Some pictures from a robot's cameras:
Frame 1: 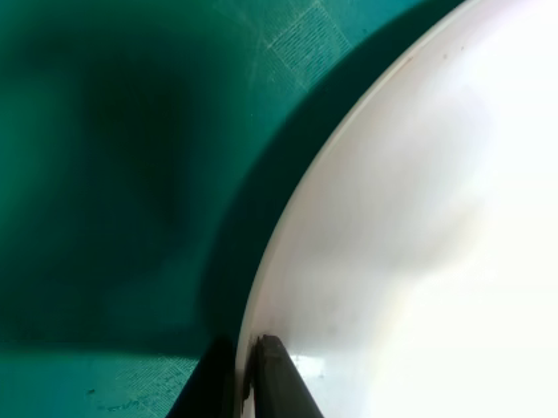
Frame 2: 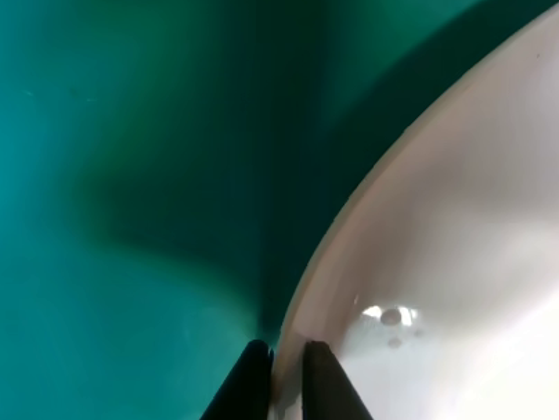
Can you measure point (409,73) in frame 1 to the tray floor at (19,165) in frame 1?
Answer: 7.9cm
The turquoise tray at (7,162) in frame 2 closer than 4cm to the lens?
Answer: No
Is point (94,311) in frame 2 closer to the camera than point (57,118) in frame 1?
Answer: No
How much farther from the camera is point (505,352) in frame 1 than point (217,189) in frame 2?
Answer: 2.3cm
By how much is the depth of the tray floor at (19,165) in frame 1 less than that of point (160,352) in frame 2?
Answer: 2.6cm
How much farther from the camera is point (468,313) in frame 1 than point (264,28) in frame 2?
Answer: 3.0cm
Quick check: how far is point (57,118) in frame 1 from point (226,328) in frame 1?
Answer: 5.7cm
